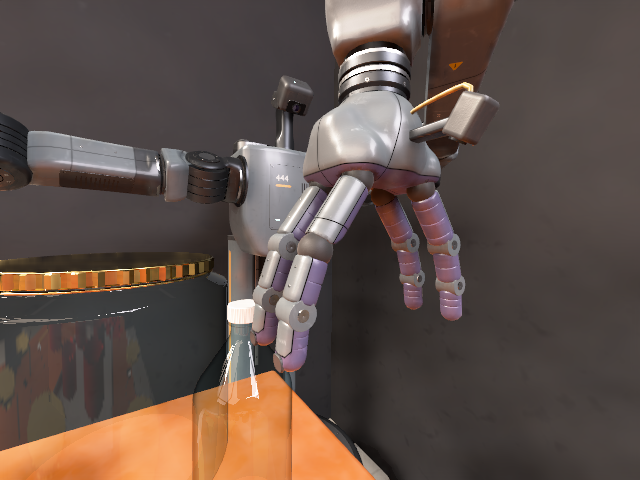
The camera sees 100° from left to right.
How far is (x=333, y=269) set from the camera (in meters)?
1.463

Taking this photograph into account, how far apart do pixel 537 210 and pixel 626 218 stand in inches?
6.23

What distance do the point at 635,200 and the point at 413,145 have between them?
70.1cm

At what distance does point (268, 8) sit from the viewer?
4.024 feet

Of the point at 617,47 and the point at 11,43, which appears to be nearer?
the point at 617,47

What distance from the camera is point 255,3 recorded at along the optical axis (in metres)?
1.193

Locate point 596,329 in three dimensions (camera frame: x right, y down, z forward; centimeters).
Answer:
(63.4, 20.5, 61.3)

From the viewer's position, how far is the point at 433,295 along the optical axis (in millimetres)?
958

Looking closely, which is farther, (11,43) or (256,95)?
(256,95)

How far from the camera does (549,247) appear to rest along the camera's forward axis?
682mm

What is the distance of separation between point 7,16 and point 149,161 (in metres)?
0.773

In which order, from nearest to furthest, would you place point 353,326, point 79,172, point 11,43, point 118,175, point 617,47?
1. point 79,172
2. point 118,175
3. point 617,47
4. point 11,43
5. point 353,326

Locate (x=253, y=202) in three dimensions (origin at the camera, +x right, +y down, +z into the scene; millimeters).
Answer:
(-176, -99, 708)

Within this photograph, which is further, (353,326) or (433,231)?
(353,326)

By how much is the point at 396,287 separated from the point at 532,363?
47.9 centimetres

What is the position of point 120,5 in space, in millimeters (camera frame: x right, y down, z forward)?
(-696, -818, 933)

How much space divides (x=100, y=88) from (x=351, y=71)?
1.113 metres

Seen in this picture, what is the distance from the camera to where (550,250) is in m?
0.681

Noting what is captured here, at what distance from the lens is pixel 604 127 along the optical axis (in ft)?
1.965

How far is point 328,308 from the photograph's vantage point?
1467mm

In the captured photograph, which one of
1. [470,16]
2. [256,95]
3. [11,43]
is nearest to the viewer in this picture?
[470,16]

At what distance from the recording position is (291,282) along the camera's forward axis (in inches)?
6.42

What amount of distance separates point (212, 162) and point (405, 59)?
542 millimetres
